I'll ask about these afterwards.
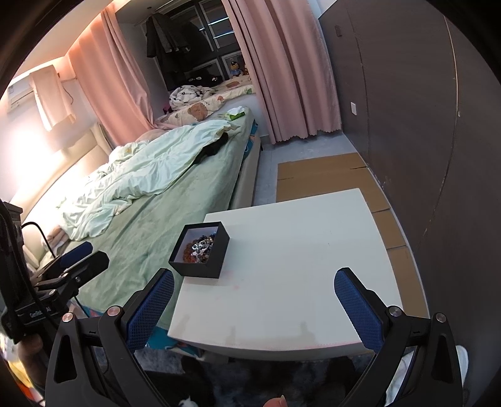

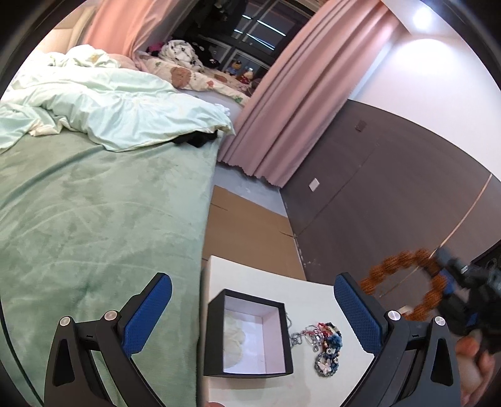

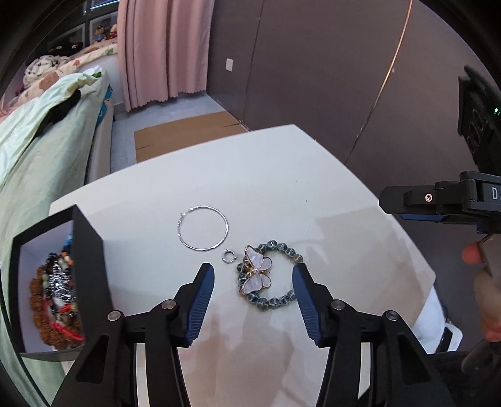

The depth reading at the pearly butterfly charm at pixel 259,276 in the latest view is 6.2 in.
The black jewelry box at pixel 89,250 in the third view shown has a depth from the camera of 4.5 in.
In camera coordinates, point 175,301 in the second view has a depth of 9.5 in.
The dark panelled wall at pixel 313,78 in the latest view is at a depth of 22.2 in.
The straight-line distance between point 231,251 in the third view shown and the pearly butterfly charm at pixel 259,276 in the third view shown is 1.3 in.
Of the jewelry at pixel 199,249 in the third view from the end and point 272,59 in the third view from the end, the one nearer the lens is the jewelry at pixel 199,249 in the third view from the end.
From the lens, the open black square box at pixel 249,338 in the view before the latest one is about 10.0 in away.
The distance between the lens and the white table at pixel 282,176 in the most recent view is 9.4 in.
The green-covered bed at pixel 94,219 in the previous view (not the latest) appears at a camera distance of 9.4 in.
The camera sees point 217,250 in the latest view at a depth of 6.7 in.
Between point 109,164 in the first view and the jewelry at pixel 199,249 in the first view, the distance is 56.9 in.
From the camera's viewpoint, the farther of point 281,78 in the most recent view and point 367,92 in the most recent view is point 281,78 in the most recent view.
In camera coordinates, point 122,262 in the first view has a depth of 20.5 in.
